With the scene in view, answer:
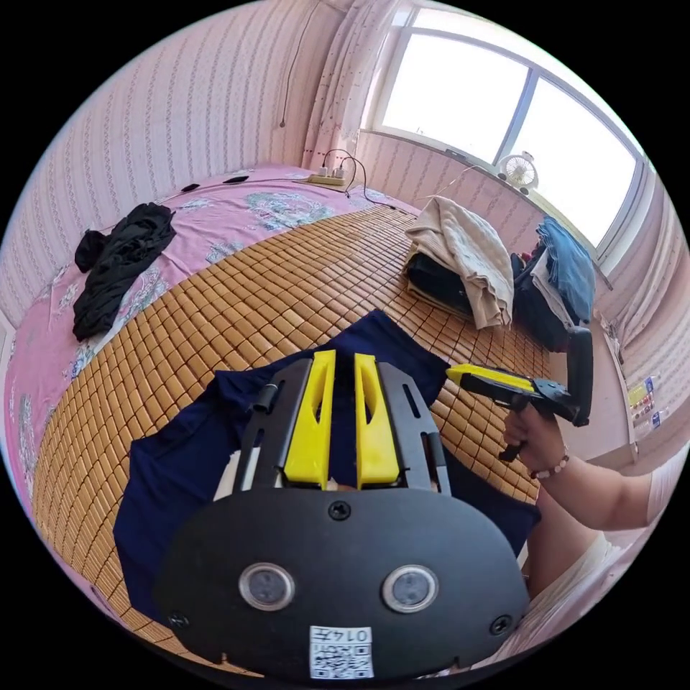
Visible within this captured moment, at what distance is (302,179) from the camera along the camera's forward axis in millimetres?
834

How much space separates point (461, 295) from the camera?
365mm

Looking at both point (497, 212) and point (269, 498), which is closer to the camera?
point (269, 498)

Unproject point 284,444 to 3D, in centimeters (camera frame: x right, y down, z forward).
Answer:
(-2.3, 3.4, 6.8)

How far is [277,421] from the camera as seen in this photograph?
76mm

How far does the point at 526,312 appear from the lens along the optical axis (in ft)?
1.339

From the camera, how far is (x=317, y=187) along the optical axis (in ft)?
2.569

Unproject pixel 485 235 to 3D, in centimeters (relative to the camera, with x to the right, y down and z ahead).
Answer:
(33.6, -28.5, 37.6)

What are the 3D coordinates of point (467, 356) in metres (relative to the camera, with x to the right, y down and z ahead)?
(0.229, 0.008, 0.348)

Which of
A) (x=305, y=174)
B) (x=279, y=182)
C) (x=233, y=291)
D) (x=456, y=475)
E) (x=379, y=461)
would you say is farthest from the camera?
(x=305, y=174)

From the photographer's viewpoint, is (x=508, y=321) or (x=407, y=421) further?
(x=508, y=321)

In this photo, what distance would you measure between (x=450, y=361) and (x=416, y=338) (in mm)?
74

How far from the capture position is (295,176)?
2.820ft

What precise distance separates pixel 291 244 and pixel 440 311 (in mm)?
382

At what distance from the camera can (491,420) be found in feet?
0.918

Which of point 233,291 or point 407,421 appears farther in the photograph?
point 233,291

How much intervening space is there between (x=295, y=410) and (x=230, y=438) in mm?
184

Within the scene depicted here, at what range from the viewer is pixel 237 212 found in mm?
522

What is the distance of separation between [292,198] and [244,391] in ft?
2.545

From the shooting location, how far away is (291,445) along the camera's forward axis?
0.068m

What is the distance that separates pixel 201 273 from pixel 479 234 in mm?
637

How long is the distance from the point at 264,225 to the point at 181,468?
23.53 inches

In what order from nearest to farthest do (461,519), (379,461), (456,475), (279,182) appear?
(461,519) → (379,461) → (456,475) → (279,182)
